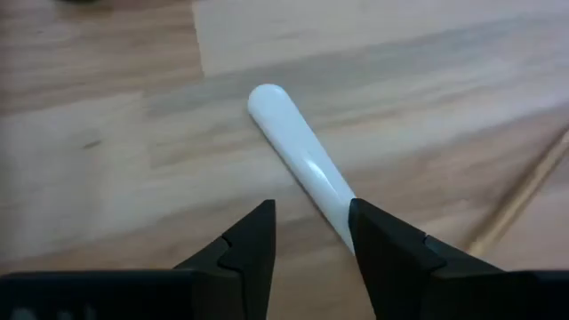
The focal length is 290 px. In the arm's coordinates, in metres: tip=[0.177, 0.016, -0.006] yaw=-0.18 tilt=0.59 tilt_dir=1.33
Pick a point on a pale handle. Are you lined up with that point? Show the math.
Pale handle: at (298, 156)
Going straight down, the gripper lands at: (311, 214)
Offset right in the picture ~ -0.006 m
Offset up in the picture ~ 0.022 m
Picture right, in the arm's axes = (cos(yaw), sin(yaw)) = (cos(-0.18), sin(-0.18)) = (0.984, -0.179)
Picture up, in the arm's axes = (-sin(yaw), cos(yaw)) = (0.179, 0.984)
Move = offset right * picture right + offset up * picture up = -0.006 * (0.984, -0.179) + 0.022 * (0.179, 0.984) = (-0.002, 0.023) m
New position = tip + move = (0.177, 0.016) + (-0.002, 0.023) = (0.175, 0.039) m
Distance to move = sqrt((-0.002)**2 + 0.023**2) = 0.023 m
Lined up (within 0.02 m)? 0.023 >= 0.02, so no
